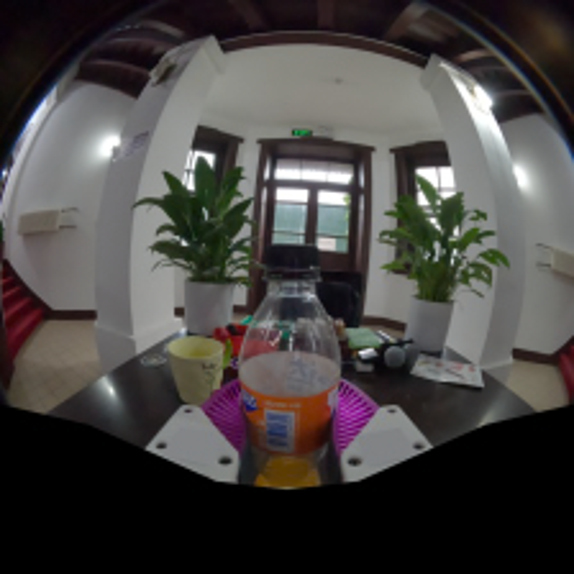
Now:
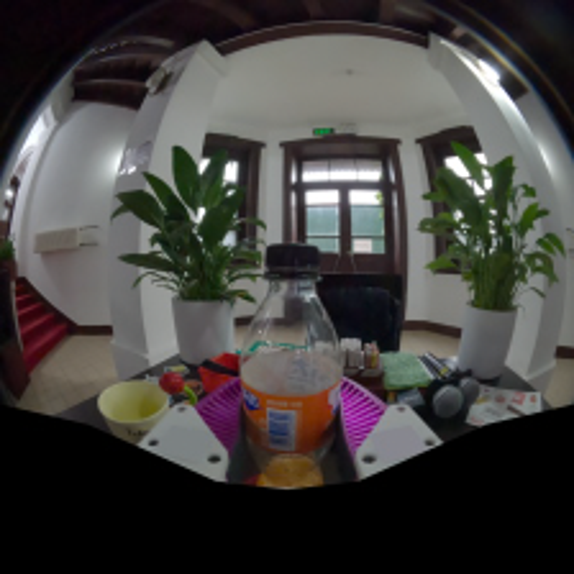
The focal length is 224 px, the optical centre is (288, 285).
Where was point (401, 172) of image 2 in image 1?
[370, 178]
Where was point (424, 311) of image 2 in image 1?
[380, 306]
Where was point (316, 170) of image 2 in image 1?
[289, 168]
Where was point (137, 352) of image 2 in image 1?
[123, 334]
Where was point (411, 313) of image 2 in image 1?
[369, 308]
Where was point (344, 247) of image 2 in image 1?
[309, 244]
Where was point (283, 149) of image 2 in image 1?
[260, 146]
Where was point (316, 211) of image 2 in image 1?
[284, 208]
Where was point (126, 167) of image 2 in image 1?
[121, 155]
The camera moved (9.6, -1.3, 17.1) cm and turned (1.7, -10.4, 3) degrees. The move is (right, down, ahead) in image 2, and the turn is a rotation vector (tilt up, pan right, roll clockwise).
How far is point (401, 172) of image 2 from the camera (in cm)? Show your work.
Match in image 1: (370, 178)
Lens distortion: too large to triangulate
Estimated depth ≈ 281.3 cm
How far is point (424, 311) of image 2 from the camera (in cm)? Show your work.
Match in image 1: (380, 306)
Lens distortion: too large to triangulate
Estimated depth ≈ 300.4 cm
